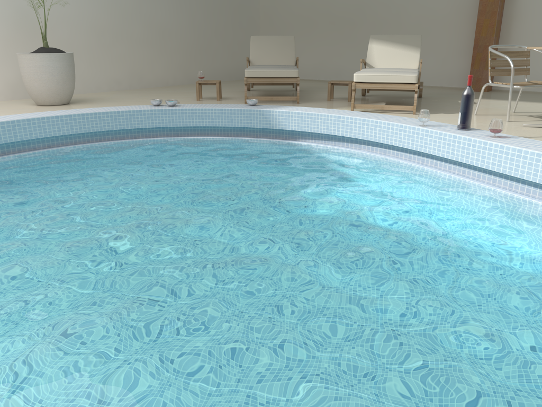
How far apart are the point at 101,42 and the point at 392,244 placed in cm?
664

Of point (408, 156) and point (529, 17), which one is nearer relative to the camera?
point (408, 156)

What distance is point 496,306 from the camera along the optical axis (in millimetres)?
1921

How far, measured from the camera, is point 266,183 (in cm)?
361

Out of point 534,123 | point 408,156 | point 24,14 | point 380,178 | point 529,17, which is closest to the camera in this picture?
point 380,178

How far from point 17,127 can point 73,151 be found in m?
0.53

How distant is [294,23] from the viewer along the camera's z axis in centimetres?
979

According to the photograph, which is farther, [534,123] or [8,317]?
[534,123]

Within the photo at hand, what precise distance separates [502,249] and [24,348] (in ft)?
7.35

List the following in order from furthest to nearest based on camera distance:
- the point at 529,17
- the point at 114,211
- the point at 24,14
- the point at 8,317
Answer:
the point at 529,17 > the point at 24,14 > the point at 114,211 > the point at 8,317

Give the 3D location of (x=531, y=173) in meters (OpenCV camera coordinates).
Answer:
(1.75, -0.20, 3.16)

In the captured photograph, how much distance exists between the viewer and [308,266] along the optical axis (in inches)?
89.2

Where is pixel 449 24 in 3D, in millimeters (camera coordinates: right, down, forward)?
(3015, -3024, 7922)

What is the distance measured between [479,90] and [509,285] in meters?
6.39

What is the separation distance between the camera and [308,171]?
3.93 m

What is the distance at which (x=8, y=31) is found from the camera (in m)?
6.42

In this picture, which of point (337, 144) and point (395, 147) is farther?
point (337, 144)

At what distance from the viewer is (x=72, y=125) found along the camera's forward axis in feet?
15.8

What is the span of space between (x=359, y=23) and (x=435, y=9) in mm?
1453

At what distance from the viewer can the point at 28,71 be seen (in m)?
5.76

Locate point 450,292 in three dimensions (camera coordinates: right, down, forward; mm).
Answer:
(776, 383, 2028)

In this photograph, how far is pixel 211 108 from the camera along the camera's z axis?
521 cm

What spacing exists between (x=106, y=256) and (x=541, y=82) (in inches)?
185
